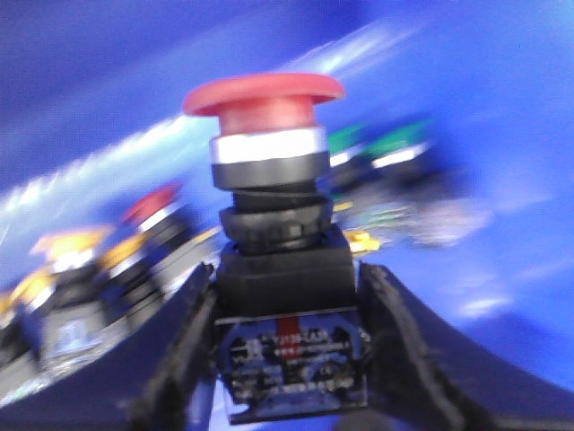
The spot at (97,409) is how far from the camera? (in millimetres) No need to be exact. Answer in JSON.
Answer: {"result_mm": 60}
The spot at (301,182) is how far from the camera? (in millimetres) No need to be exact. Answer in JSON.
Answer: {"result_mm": 111}
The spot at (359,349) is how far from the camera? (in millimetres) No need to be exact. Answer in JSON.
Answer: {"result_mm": 109}
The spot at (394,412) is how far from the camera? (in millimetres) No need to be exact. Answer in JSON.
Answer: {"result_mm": 92}
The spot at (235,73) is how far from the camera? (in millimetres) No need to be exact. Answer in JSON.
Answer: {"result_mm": 330}
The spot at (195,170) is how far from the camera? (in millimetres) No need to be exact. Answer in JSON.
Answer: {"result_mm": 321}
